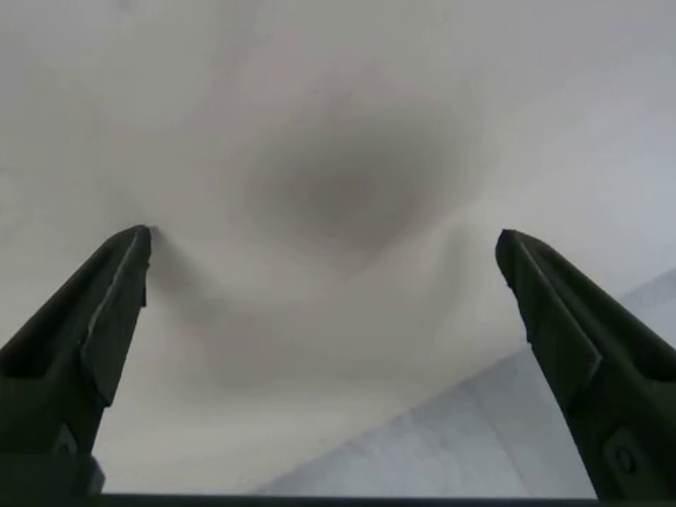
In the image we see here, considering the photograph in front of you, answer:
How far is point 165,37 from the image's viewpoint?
0.312 ft

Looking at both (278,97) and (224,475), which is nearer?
(278,97)

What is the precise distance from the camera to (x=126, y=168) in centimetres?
11.6

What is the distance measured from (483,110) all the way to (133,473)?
0.326 m

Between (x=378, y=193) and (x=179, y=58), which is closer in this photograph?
(x=179, y=58)

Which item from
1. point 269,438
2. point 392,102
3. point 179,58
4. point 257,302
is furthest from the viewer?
point 269,438

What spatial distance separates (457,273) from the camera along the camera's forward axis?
10.26 inches

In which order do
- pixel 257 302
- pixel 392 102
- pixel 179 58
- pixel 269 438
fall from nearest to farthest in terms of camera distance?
pixel 179 58
pixel 392 102
pixel 257 302
pixel 269 438

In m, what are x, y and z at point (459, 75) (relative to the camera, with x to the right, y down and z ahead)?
(0.036, -0.053, 0.141)

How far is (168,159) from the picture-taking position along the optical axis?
12.0 centimetres

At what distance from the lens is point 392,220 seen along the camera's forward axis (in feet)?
0.625

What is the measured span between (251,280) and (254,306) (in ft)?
0.066

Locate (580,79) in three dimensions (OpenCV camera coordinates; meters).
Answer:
(0.082, -0.059, 0.166)

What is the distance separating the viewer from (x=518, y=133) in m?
0.177

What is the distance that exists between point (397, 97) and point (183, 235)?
7.8cm

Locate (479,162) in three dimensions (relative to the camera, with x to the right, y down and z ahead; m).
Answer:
(0.053, -0.035, 0.183)

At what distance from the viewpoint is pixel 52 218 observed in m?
0.119

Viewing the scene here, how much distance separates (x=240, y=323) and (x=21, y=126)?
12.9 centimetres

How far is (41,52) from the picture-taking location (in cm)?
8.7

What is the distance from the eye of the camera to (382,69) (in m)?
0.127

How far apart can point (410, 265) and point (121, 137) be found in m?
0.154

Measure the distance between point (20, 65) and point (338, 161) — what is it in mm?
89
